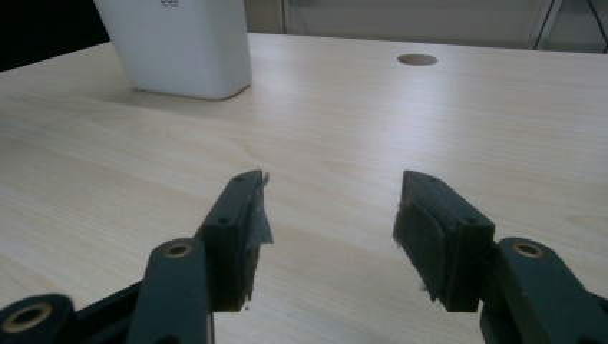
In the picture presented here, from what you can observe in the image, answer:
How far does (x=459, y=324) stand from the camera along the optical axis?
0.12 metres

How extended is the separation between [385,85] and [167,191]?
23.4 centimetres

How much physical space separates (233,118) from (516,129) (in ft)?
0.78

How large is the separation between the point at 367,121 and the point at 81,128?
0.27m

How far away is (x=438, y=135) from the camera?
240 mm

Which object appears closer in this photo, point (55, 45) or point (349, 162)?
point (349, 162)

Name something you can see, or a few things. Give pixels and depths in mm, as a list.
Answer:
- holder (178, 43): 288 mm

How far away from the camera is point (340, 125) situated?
25.9 centimetres

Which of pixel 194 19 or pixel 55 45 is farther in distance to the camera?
pixel 55 45

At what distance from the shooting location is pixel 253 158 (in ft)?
0.76

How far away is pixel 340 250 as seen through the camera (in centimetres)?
15.9

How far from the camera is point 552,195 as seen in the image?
0.18 metres

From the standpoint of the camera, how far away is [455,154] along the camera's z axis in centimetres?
21.8

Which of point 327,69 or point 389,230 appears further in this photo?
point 327,69

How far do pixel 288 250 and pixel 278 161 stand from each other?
0.264ft

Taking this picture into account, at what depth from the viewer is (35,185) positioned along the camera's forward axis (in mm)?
224

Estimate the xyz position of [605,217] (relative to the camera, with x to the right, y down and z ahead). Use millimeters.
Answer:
(162, 24, 165)

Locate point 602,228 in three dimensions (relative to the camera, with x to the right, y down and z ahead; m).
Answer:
(0.154, 0.029, 0.159)
